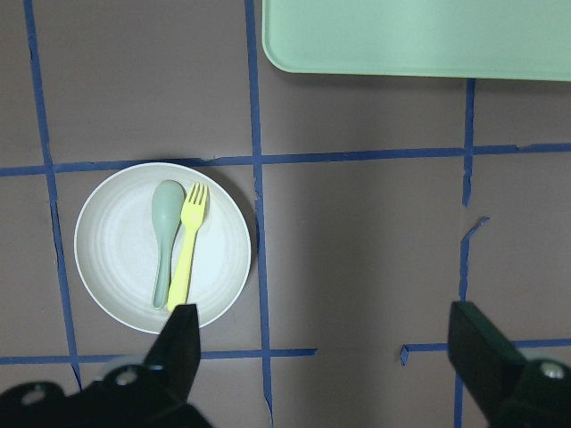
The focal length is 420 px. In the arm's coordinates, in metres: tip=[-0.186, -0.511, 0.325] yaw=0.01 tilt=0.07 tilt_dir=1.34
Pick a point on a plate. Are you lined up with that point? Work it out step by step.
Plate: pixel (113, 240)
Spot straight below the gripper: (304, 206)
Error right in the image ≈ -0.223 m
Error up in the image ≈ -0.036 m
Image right, in the arm's axes = (cos(yaw), sin(yaw)) = (cos(0.01), sin(0.01)) = (1.000, 0.010)
Image up, in the arm's axes = (-sin(yaw), cos(yaw)) = (-0.010, 1.000)
Move = error right × image right + error up × image up = -0.223 × (1.000, 0.010) + (-0.036) × (-0.010, 1.000) = (-0.223, -0.038) m
Goal = tip + move = (-0.186, -0.511) + (-0.223, -0.038) = (-0.409, -0.549) m
Distance to move = √((-0.223)² + (-0.038)²) = 0.226 m
Lined up (within 0.02 m)? 0.226 ≥ 0.02, so no
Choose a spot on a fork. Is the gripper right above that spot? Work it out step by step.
Fork: pixel (194, 204)
Spot straight below the gripper: (304, 206)
Error right in the image ≈ -0.124 m
Error up in the image ≈ 0.006 m
Image right, in the arm's axes = (cos(yaw), sin(yaw)) = (cos(0.01), sin(0.01)) = (1.000, 0.010)
Image up, in the arm's axes = (-sin(yaw), cos(yaw)) = (-0.010, 1.000)
Move = error right × image right + error up × image up = -0.124 × (1.000, 0.010) + 0.006 × (-0.010, 1.000) = (-0.124, 0.005) m
Goal = tip + move = (-0.186, -0.511) + (-0.124, 0.005) = (-0.310, -0.506) m
Distance to move = √((-0.124)² + 0.005²) = 0.124 m
Lined up (within 0.02 m)? 0.124 ≥ 0.02, so no
